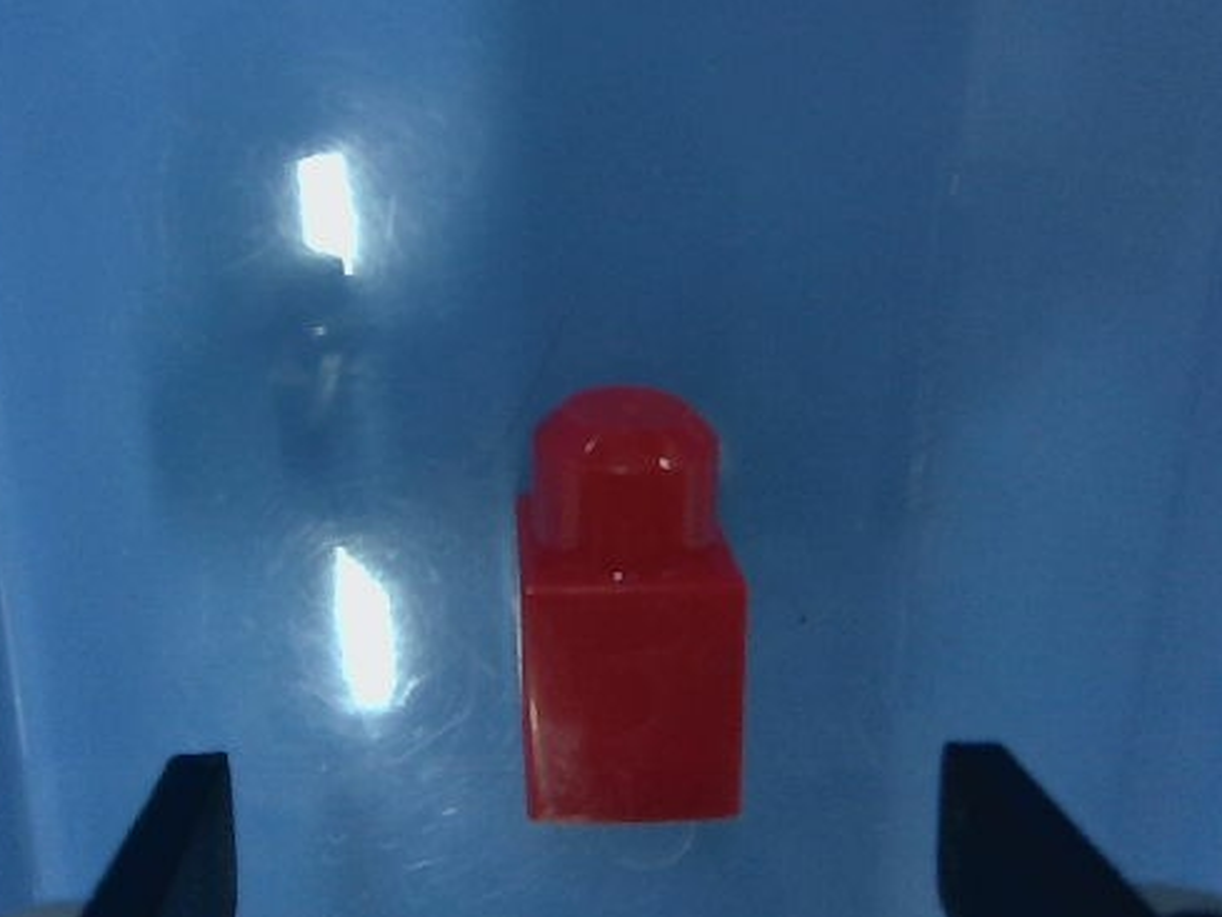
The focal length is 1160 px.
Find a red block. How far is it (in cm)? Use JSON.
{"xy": [635, 593], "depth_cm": 15.8}
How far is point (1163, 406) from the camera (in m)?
0.183
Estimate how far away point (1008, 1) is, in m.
0.165
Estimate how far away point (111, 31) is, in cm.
16.4
